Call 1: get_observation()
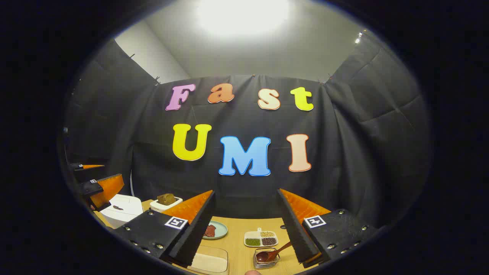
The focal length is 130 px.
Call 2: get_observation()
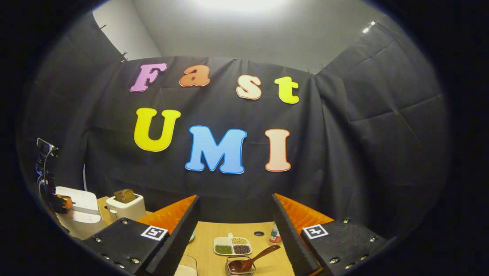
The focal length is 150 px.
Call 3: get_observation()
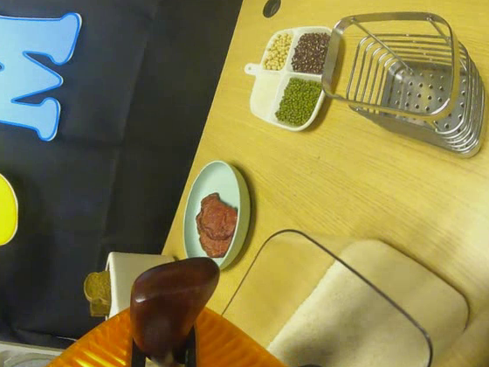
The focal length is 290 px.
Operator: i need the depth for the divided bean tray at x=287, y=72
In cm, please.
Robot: 34.9 centimeters
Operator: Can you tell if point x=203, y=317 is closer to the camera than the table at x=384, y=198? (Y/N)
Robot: Y
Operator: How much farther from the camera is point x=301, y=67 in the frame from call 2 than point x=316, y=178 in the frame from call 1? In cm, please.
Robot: 87.1 centimeters
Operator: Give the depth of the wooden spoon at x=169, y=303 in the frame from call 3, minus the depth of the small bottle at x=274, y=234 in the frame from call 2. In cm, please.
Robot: -34.7 centimeters
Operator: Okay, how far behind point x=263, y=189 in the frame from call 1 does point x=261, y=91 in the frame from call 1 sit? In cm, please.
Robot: 26.7 centimeters
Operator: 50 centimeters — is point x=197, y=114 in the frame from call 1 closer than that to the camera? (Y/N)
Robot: N
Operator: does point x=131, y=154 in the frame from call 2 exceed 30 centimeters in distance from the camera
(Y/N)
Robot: Y
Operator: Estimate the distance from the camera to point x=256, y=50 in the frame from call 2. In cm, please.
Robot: 158.6 centimeters
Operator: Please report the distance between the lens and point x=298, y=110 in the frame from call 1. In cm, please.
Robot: 95.3 centimeters
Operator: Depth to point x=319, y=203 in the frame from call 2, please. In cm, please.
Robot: 70.6 centimeters
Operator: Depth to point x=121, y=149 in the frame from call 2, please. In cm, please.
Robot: 66.3 centimeters
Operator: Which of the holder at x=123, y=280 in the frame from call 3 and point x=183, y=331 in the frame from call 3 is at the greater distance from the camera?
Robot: the holder at x=123, y=280 in the frame from call 3
